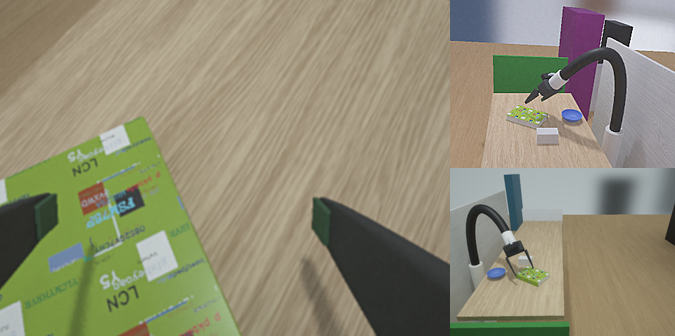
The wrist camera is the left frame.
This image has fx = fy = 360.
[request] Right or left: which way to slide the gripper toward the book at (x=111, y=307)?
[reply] left
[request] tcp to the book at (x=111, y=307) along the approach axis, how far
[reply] around 1.7 cm
